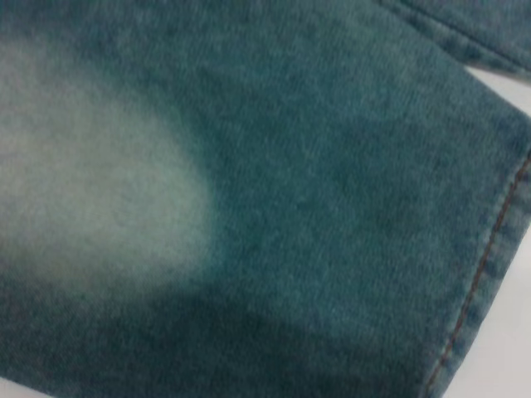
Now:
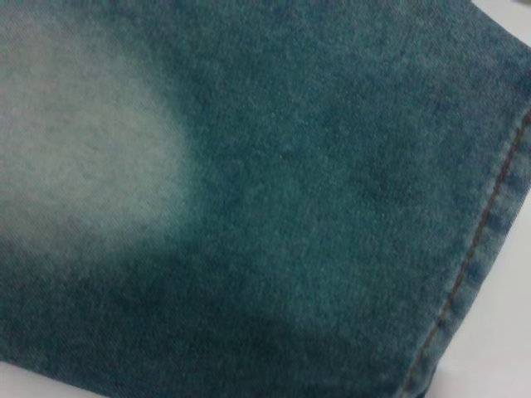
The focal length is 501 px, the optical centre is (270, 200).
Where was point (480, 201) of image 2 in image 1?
[477, 249]
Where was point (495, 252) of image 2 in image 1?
[492, 296]
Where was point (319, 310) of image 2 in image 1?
[330, 349]
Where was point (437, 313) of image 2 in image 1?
[440, 352]
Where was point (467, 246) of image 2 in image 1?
[466, 290]
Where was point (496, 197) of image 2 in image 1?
[492, 246]
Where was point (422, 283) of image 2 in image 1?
[426, 324]
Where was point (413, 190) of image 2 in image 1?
[416, 238]
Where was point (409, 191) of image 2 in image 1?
[412, 239]
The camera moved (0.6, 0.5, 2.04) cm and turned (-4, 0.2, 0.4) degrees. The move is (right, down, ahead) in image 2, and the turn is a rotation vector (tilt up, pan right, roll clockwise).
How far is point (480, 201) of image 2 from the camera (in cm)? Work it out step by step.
In image 1: (477, 249)
Lens distortion: small
With the camera's turn undone = (477, 249) rotated by (4, -0.2, -0.4) degrees = (474, 212)
Disparity in y = 212 - 201 = 11 px
Pixels from centre = 212 - 200 = 12 px
Depth = (focal length * move down - pixels from centre * move ahead) / disparity = (501 * 0.5 - 12 * 2.04) / 11 = (250.5 - 24.48) / 11 = 226.02 / 11 = 20.5 cm
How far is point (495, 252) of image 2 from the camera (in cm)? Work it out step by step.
In image 1: (492, 296)
Lens distortion: small
With the camera's turn undone = (492, 296) rotated by (4, -0.2, -0.4) degrees = (488, 259)
Disparity in x = 488 - 495 = -7 px, too small to triangulate
Depth by eye ~ 20.6 cm
